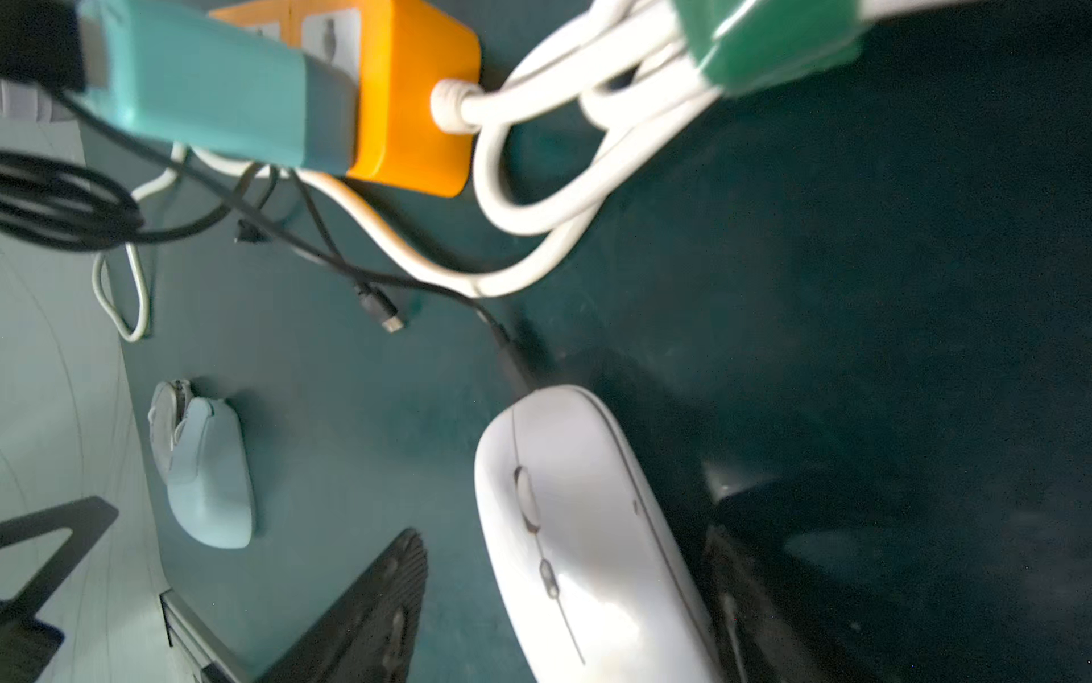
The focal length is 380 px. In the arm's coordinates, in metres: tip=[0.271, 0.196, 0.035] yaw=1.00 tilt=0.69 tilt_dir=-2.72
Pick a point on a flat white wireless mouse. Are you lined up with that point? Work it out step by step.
Flat white wireless mouse: at (579, 520)
Going straight down, the gripper lands at: (559, 552)
Offset right in the image: about 0.008 m
Offset up in the image: about 0.012 m
Image right, in the arm's axes = (cos(yaw), sin(yaw)) = (cos(1.00), sin(1.00)) = (0.540, 0.841)
Image up, in the arm's axes = (-sin(yaw), cos(yaw)) = (-0.841, 0.540)
Move = offset right * image right + offset up * image up = 0.008 * (0.540, 0.841) + 0.012 * (-0.841, 0.540) = (-0.006, 0.013) m
Target = tip + move = (0.271, 0.196) + (-0.006, 0.013) = (0.265, 0.209) m
Length of the move = sqrt((-0.006)^2 + 0.013^2) = 0.014 m
Lined up (within 0.02 m)? 0.014 < 0.02, so yes
